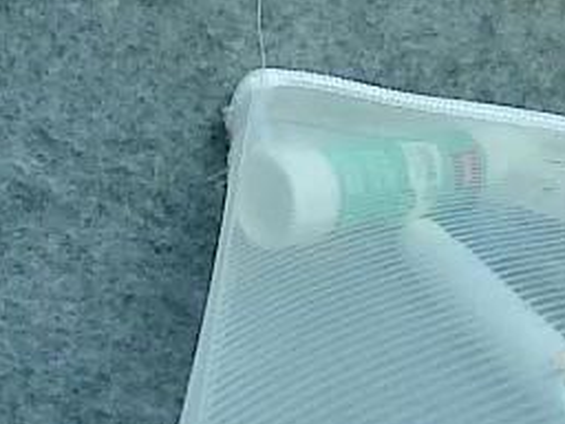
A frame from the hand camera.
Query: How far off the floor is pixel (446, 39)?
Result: roughly 0.0 cm
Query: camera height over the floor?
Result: roughly 26.3 cm
